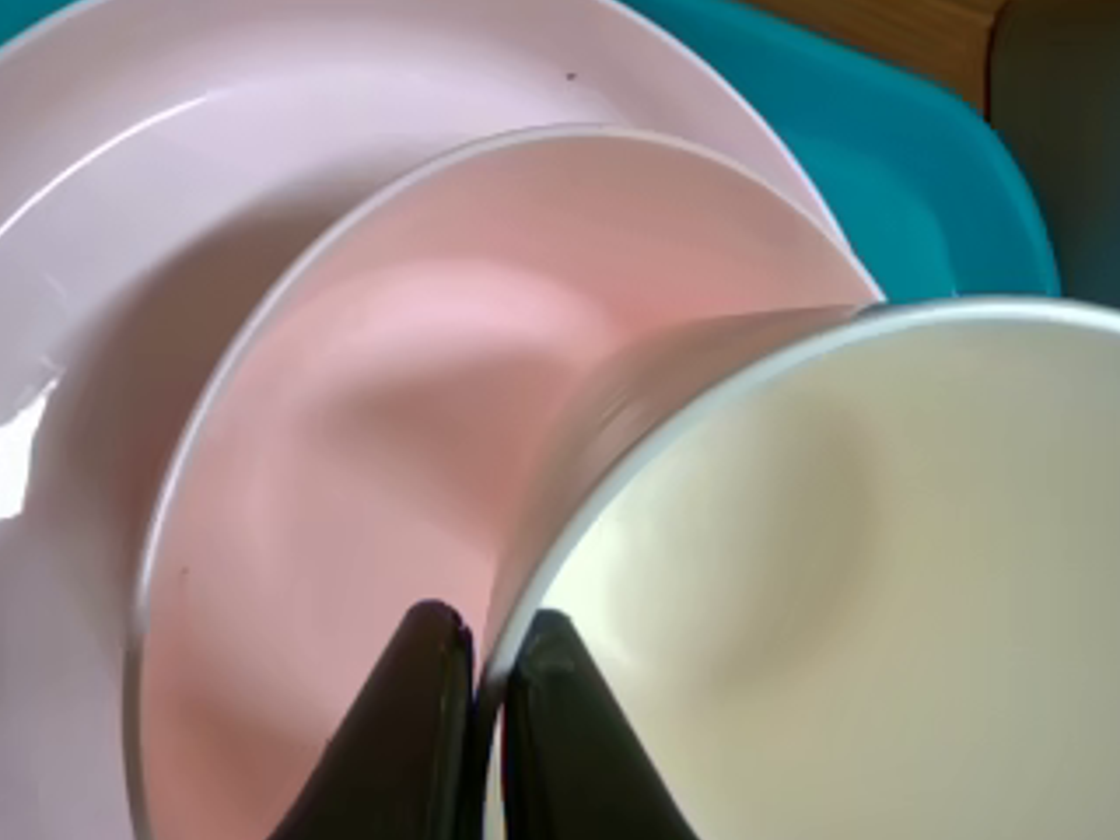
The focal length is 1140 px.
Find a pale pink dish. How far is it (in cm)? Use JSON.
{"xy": [568, 239], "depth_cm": 16.7}
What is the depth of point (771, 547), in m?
0.137
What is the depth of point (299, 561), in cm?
15.5
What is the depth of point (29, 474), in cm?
14.6
